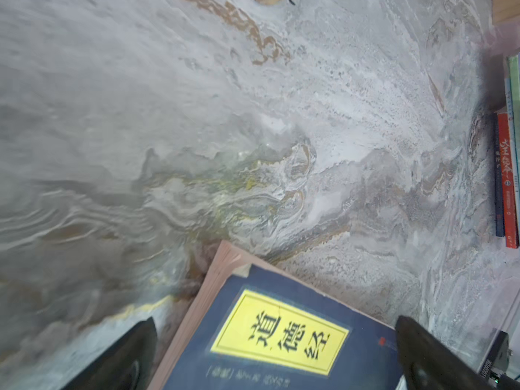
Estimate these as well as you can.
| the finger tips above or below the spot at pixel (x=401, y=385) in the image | Above. |
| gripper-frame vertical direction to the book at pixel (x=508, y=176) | Down. |
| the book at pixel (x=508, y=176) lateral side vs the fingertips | Right. |
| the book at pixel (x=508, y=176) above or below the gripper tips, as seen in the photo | Above. |
